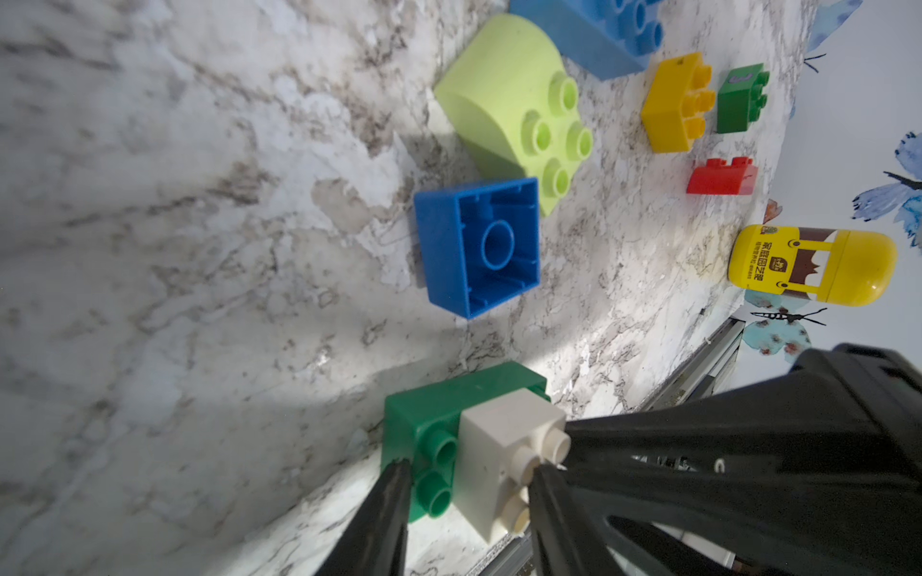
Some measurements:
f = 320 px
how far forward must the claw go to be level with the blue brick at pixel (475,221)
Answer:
Approximately 1.0 inches.
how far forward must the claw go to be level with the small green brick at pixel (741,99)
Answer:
Approximately 8.5 inches.
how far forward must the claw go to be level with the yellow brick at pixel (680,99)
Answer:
Approximately 5.0 inches.
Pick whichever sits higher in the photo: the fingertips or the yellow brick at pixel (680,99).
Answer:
In the photo, the yellow brick at pixel (680,99) appears higher than the fingertips.
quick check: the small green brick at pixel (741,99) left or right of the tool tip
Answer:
Easy: right.
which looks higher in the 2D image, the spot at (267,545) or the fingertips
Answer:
The fingertips are higher in the 2D image.
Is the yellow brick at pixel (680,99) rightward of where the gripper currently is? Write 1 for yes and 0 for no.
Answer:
1
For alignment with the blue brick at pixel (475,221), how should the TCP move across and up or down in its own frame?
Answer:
It's 0.1 inches right and 2.5 inches up.
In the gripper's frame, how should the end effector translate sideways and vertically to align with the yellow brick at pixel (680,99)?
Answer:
It's 4.3 inches right and 3.8 inches up.
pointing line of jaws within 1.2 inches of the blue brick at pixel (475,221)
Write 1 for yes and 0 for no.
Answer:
0
